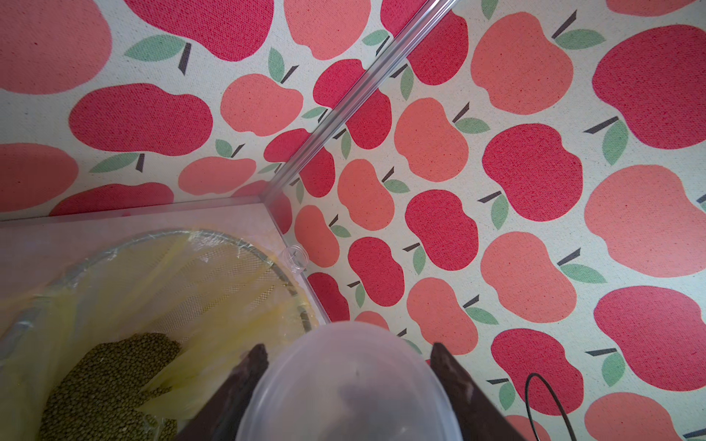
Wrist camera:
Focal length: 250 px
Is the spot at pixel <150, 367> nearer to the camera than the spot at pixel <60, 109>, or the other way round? spot at pixel <60, 109>
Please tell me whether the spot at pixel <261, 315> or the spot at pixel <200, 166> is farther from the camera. spot at pixel <200, 166>
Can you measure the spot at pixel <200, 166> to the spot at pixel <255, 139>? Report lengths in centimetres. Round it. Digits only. 13
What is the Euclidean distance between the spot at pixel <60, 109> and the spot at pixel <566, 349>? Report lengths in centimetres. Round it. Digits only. 90
